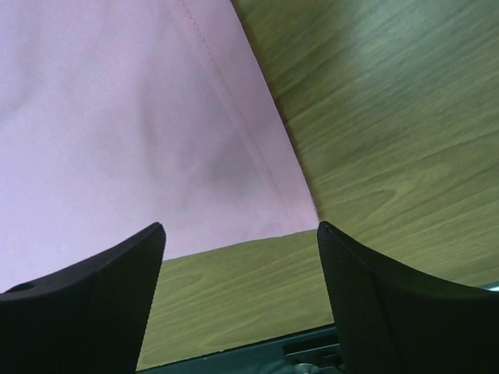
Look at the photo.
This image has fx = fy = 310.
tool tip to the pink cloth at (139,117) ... 8 centimetres.
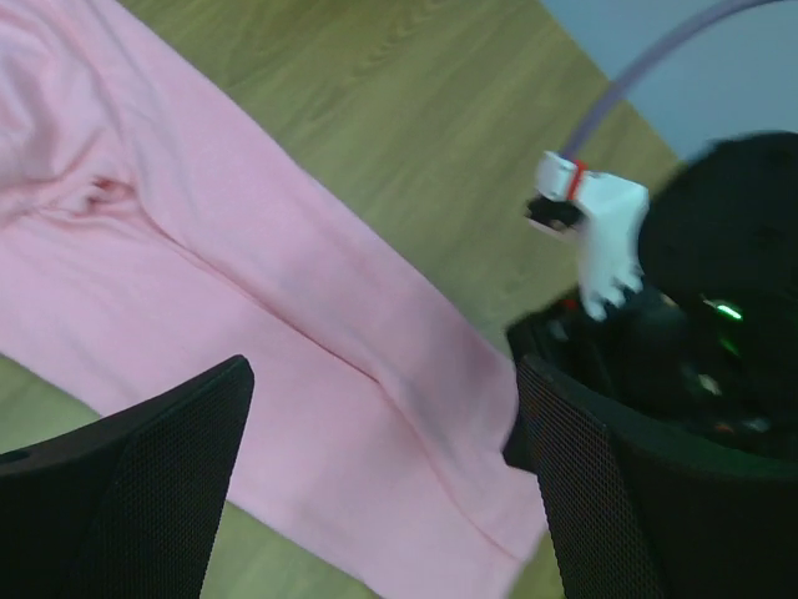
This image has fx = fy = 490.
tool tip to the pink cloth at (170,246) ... 24 centimetres.
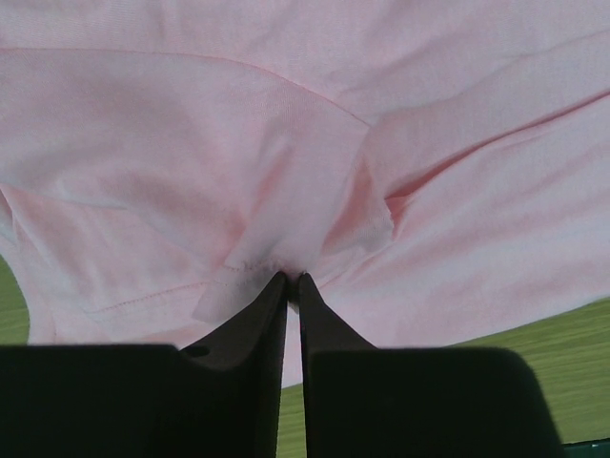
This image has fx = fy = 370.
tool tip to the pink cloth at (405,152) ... 7 centimetres.
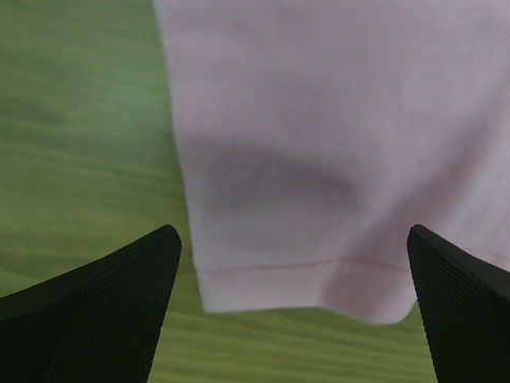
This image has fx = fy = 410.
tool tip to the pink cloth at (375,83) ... 7 centimetres.
